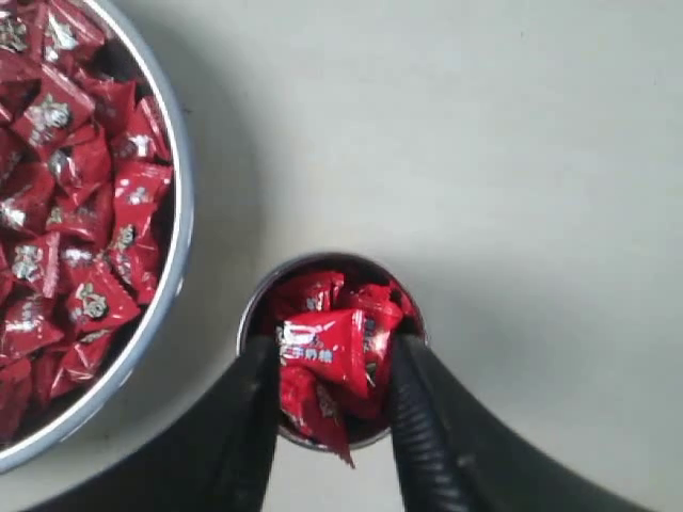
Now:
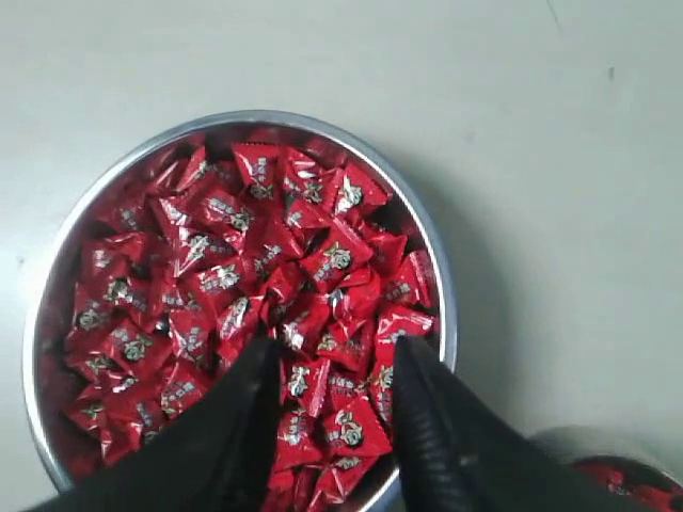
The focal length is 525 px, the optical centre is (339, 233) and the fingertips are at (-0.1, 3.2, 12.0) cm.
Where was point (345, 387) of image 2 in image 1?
[82, 259]
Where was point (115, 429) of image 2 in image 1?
out of view
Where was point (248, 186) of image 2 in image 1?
out of view
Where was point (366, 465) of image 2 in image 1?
[114, 333]
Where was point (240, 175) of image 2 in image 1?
out of view
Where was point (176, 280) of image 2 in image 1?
out of view
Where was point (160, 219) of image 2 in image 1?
out of view
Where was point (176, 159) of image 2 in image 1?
out of view
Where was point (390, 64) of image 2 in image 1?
out of view
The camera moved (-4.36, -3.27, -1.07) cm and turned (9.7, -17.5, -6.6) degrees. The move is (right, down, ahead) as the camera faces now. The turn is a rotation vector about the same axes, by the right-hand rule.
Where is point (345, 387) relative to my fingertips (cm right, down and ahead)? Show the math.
Same point in image 1: (82, 259)
Lens distortion: small
Without the rotation = (82, 259) rotated by (-9.7, 17.5, 6.6) degrees = (251, 324)
Parallax in x = 251 - 345 = -94 px
Pixels from centre = 251 - 339 = -88 px
Depth = (focal length * move right - pixels from centre * move ahead) / parallax = (525 * (-4.36) - (-88) * (-1.07)) / (-94) = (-2289 - 94.16) / (-94) = -2383.16 / (-94) = 25.4 cm
Right of the camera = (x - centre x) * depth / focal length = (345 - 339) * 25.4 / 525 = 0.3 cm
Down from the camera = (y - centre y) * depth / focal length = (387 - 233) * 25.4 / 525 = 7.5 cm
From the fingertips = (right, down, depth) - fingertips = (0.3, 7.5, 25.4) - (-0.1, 3.2, 12.0) = (0.4, 4.3, 13.4) cm
Between the fingers? no
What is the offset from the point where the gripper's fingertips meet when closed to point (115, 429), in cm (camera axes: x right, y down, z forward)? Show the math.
Same point in image 1: out of view, so can't triangulate
Depth by eye: about 27.7 cm
Right of the camera: about -11.7 cm
Down from the camera: about 10.2 cm
From the fingertips = (right, down, depth) - fingertips = (-11.7, 10.2, 27.7) - (-0.1, 3.2, 12.0) = (-11.6, 7.0, 15.7) cm
Between the fingers? no
